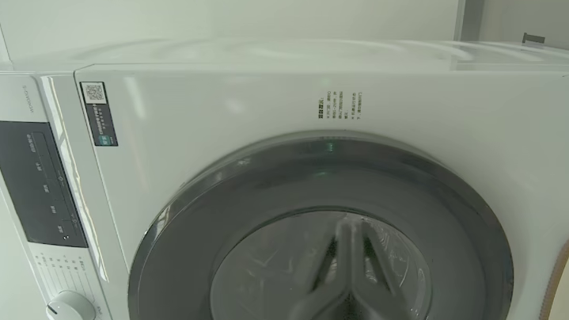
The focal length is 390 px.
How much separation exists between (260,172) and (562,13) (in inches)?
25.50

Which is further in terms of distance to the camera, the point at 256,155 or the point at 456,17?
the point at 456,17

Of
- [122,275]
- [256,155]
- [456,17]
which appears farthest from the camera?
[456,17]

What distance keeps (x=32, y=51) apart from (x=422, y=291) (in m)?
1.055

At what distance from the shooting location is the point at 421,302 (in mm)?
466

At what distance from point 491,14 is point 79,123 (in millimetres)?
923

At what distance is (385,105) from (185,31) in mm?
760

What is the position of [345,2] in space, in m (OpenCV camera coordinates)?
(0.149, -0.375, 1.012)

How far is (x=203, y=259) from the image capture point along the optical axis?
16.83 inches

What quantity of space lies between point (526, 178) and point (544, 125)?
2.43 inches

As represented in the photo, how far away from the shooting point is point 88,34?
41.44 inches

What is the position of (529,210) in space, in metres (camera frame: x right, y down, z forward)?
(0.294, 0.057, 0.439)

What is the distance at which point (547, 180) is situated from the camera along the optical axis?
0.428 m

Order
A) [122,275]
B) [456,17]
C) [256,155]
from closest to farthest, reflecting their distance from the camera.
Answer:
[256,155] < [122,275] < [456,17]

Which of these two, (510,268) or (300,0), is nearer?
(510,268)

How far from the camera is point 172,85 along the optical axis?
1.270 feet

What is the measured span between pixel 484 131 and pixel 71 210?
0.440 metres

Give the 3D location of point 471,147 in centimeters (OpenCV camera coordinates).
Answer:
(20.4, -1.6, 41.8)

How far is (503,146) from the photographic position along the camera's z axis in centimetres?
41.7

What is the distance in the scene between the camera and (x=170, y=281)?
1.381ft

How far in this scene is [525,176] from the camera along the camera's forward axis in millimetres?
427

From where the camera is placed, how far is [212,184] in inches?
15.31

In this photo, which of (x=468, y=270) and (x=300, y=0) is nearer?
(x=468, y=270)
